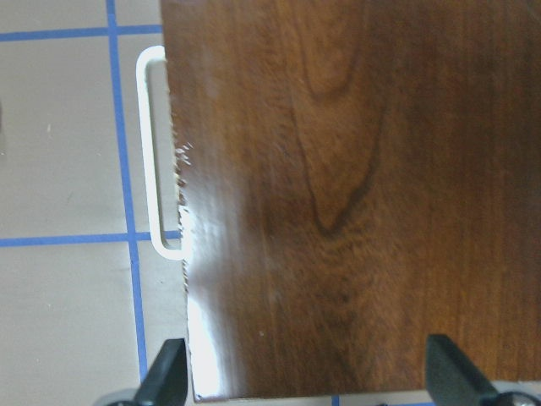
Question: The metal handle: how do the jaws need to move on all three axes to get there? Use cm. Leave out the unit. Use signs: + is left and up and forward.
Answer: (+10.5, +15.6, +16.1)

